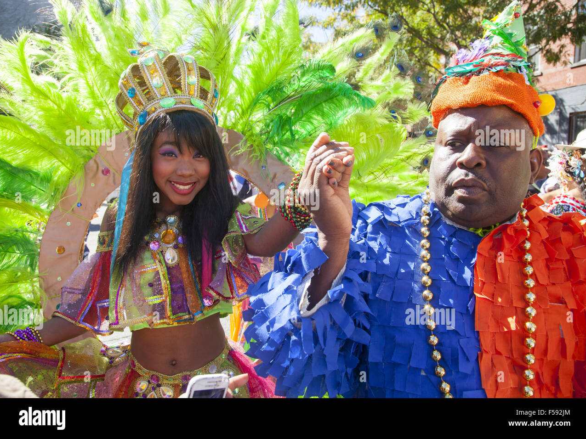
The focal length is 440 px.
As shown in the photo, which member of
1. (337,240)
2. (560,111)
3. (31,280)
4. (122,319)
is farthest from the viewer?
(560,111)

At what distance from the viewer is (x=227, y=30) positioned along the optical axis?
2173 mm

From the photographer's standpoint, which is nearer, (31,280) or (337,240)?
(337,240)

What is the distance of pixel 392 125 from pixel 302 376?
1.41 m

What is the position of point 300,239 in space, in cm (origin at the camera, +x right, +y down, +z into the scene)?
(4, 10, 220)

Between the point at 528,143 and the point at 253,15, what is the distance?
152cm

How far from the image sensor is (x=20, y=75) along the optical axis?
209cm

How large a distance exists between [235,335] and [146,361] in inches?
26.6

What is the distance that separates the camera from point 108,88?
2.20m

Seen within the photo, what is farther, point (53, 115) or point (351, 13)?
point (351, 13)

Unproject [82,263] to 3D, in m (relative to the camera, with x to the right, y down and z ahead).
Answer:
(-0.95, 0.20, 1.98)

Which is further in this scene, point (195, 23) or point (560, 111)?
point (560, 111)

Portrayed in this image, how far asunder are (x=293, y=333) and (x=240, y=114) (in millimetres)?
1353

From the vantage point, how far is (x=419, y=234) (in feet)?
5.13

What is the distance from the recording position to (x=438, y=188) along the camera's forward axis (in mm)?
1526

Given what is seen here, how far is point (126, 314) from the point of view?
1.83m

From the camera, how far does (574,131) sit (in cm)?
1157

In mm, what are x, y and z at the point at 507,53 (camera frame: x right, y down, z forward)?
(758, -588, 1535)

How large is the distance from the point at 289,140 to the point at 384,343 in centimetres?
121

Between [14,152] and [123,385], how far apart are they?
3.96 ft

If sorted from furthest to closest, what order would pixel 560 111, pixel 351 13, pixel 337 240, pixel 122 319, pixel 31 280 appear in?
1. pixel 560 111
2. pixel 351 13
3. pixel 31 280
4. pixel 122 319
5. pixel 337 240

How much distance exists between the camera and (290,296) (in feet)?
4.43

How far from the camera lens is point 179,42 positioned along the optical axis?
2242 millimetres
